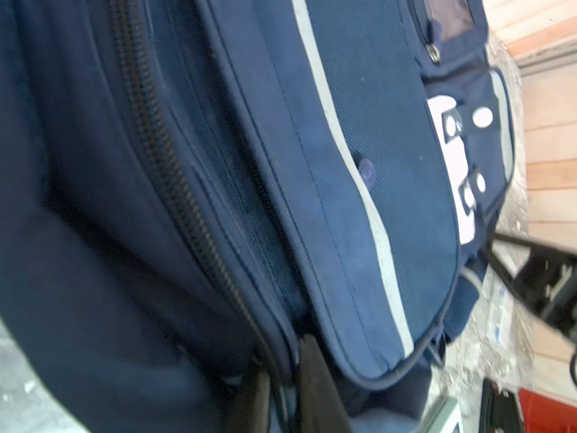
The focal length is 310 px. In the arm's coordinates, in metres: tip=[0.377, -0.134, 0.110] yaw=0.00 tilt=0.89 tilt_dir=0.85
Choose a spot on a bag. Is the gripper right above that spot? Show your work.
Bag: pixel (209, 94)
Where the gripper would land: (282, 355)
Gap right in the picture ≈ -0.024 m
Gap up in the picture ≈ 0.074 m
Picture right, in the arm's axes = (cos(yaw), sin(yaw)) = (cos(0.00), sin(0.00)) = (1.000, 0.000)
Picture up, in the arm's axes = (-sin(yaw), cos(yaw)) = (0.000, 1.000)
Move = gap right × picture right + gap up × picture up = -0.024 × (1.000, 0.000) + 0.074 × (0.000, 1.000) = (-0.024, 0.074) m
Target = tip + move = (0.377, -0.134) + (-0.024, 0.074) = (0.353, -0.060) m
Length of the move = √((-0.024)² + 0.074²) = 0.078 m
Lined up (within 0.02 m)? 0.078 ≥ 0.02, so no
